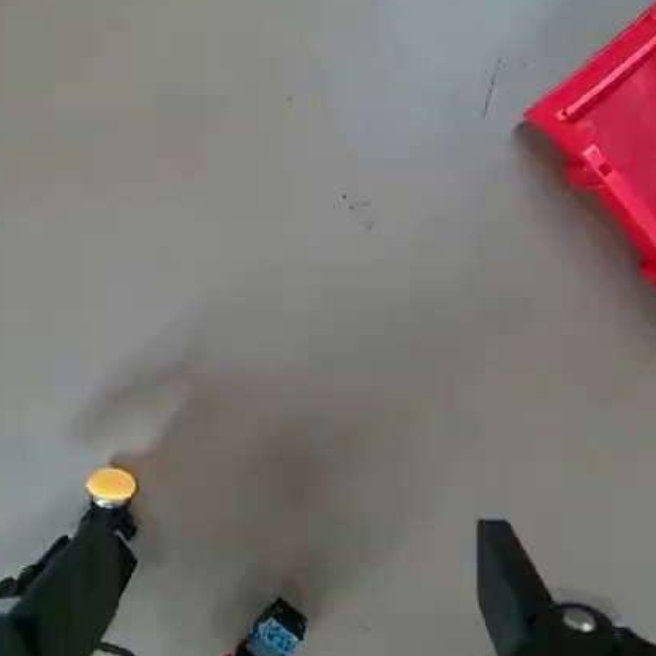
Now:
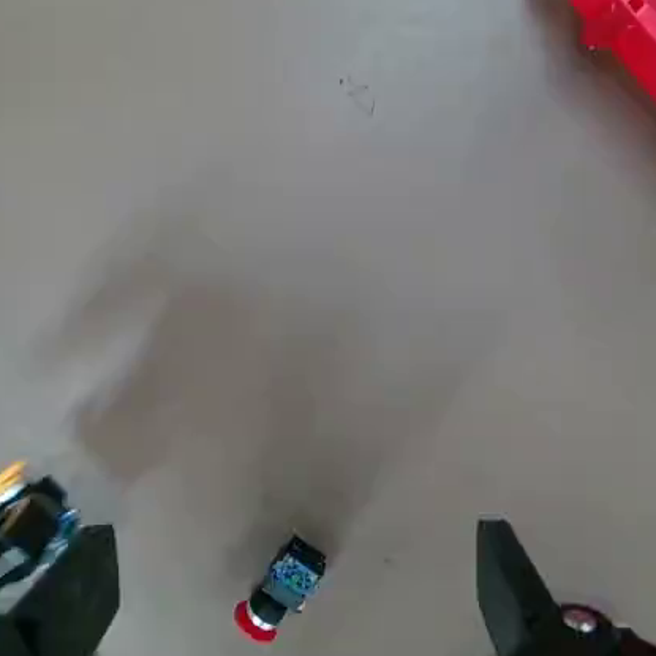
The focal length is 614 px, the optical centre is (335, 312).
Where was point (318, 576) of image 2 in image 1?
[298, 638]
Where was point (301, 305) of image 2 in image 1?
[297, 392]
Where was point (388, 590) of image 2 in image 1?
[362, 655]
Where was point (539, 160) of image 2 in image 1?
[521, 279]
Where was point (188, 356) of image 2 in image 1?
[192, 430]
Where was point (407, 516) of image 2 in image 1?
[383, 589]
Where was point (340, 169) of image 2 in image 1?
[340, 275]
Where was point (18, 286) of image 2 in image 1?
[42, 356]
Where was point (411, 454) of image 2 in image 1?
[391, 533]
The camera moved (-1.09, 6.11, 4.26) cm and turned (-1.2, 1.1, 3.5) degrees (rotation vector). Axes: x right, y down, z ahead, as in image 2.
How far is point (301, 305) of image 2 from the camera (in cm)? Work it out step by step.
Same point in image 1: (297, 392)
Lens distortion: small
Corrected for the turn = (297, 392) rotated by (1.2, -1.1, -3.5) degrees = (290, 382)
Shift in y = 382 − 305 = 77 px
Pixels from centre = 382 − 312 = 70 px
Depth = (focal length × move down − pixels from centre × move ahead) ÷ shift = (614 × 6.11 − 70 × 4.26) ÷ 77 = (3751.54 − 298.2) ÷ 77 = 3453.34 ÷ 77 = 44.8 cm
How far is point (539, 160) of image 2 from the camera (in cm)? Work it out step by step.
Same point in image 1: (521, 279)
Lens distortion: small
Corrected for the turn = (521, 279) rotated by (1.2, -1.1, -3.5) degrees = (506, 255)
Shift in y = 255 − 160 = 95 px
Pixels from centre = 255 − 312 = -57 px
Depth = (focal length × move down − pixels from centre × move ahead) ÷ shift = (614 × 6.11 − (-57) × 4.26) ÷ 95 = (3751.54 − (-242.82)) ÷ 95 = 3994.36 ÷ 95 = 42.0 cm
